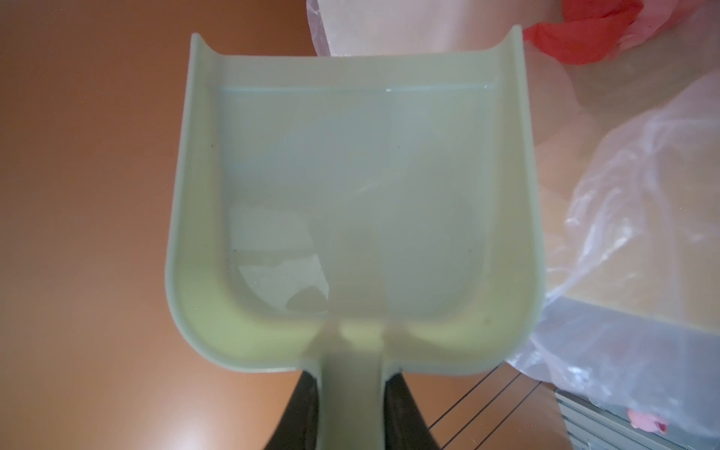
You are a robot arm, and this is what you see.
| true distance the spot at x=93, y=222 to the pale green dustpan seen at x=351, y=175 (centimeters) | 27 |
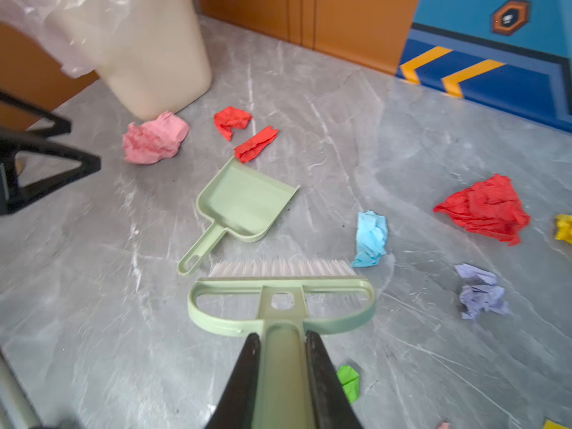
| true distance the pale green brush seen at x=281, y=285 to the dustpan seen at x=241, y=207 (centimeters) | 26 |
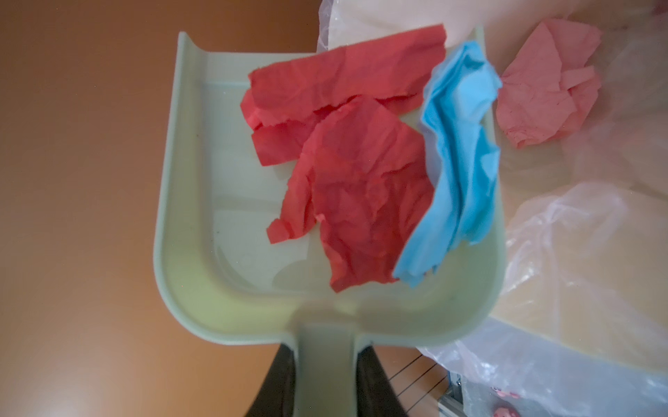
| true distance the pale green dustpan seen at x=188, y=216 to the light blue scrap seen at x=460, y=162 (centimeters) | 11 |
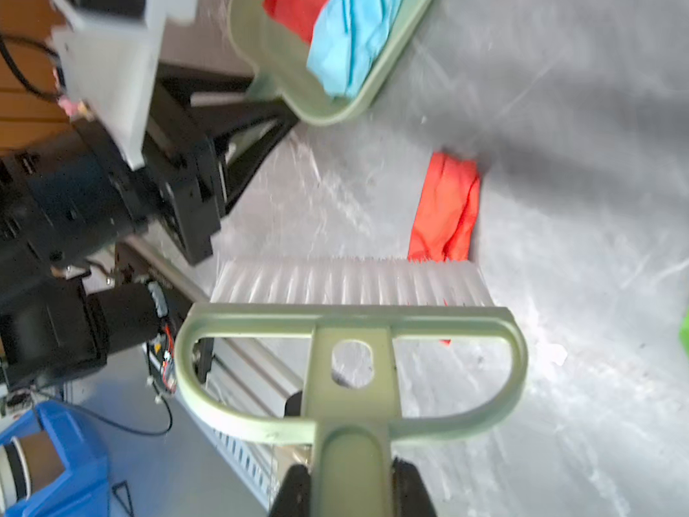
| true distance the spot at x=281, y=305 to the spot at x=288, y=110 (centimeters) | 16 |
